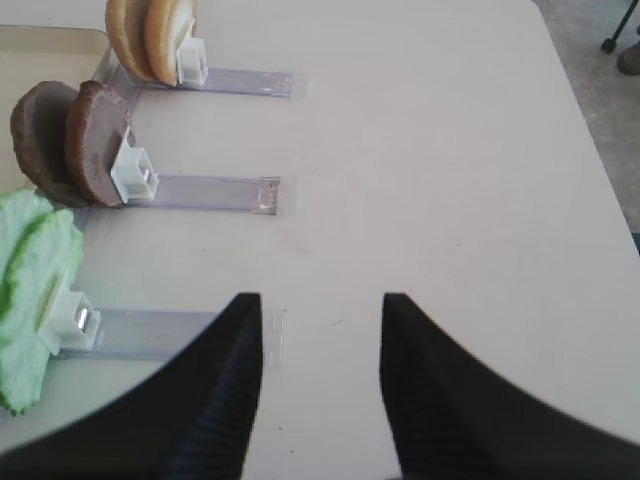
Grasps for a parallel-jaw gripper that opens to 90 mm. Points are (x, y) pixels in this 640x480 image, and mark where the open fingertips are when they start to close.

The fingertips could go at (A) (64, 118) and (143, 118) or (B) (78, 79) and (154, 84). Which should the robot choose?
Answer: A

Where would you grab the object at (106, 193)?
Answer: [[56, 126], [138, 136]]

